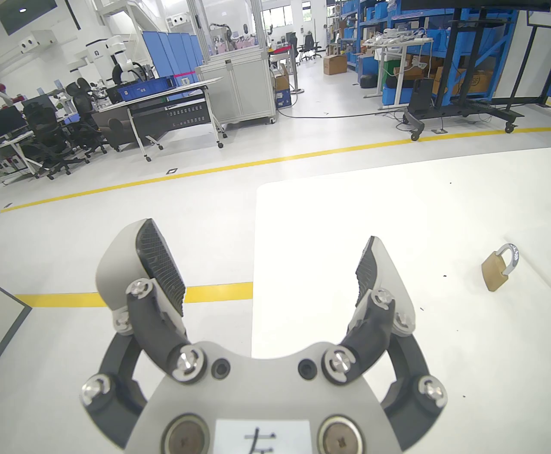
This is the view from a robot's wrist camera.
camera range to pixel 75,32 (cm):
385
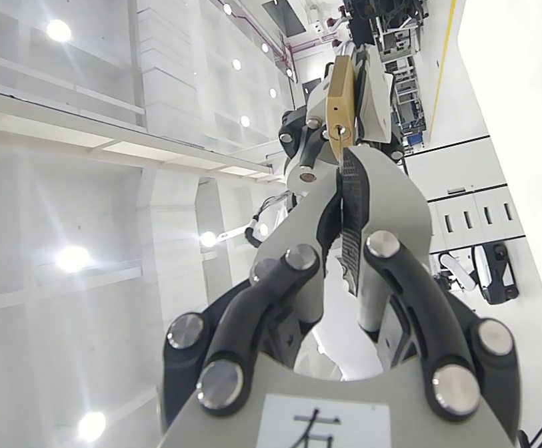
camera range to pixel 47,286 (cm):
341
